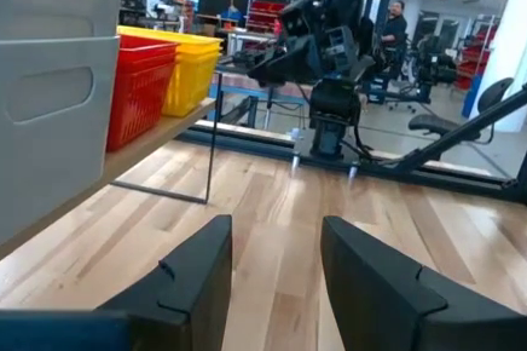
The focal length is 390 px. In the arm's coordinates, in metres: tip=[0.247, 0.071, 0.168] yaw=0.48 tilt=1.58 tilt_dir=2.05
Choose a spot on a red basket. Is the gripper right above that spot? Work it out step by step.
Red basket: at (146, 55)
Where the gripper would land: below the image
Error right in the image ≈ -0.085 m
Error up in the image ≈ 0.181 m
Image right, in the arm's axes = (cos(yaw), sin(yaw)) = (cos(0.48), sin(0.48)) = (0.887, 0.462)
Image up, in the arm's axes = (-sin(yaw), cos(yaw)) = (-0.462, 0.887)
Move = error right × image right + error up × image up = -0.085 × (0.887, 0.462) + 0.181 × (-0.462, 0.887) = (-0.159, 0.121) m
Target = tip + move = (0.247, 0.071) + (-0.159, 0.121) = (0.088, 0.192) m
Distance to move = √((-0.159)² + 0.121²) = 0.200 m
Lined up (within 0.02 m)? 0.200 ≥ 0.02, so no
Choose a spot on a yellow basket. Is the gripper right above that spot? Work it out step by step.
Yellow basket: at (195, 52)
Where the gripper would land: below the image
Error right in the image ≈ -0.066 m
Error up in the image ≈ 0.289 m
Image right, in the arm's axes = (cos(yaw), sin(yaw)) = (cos(0.48), sin(0.48)) = (0.887, 0.462)
Image up, in the arm's axes = (-sin(yaw), cos(yaw)) = (-0.462, 0.887)
Move = error right × image right + error up × image up = -0.066 × (0.887, 0.462) + 0.289 × (-0.462, 0.887) = (-0.192, 0.226) m
Target = tip + move = (0.247, 0.071) + (-0.192, 0.226) = (0.055, 0.297) m
Distance to move = √((-0.192)² + 0.226²) = 0.297 m
Lined up (within 0.02 m)? 0.297 ≥ 0.02, so no
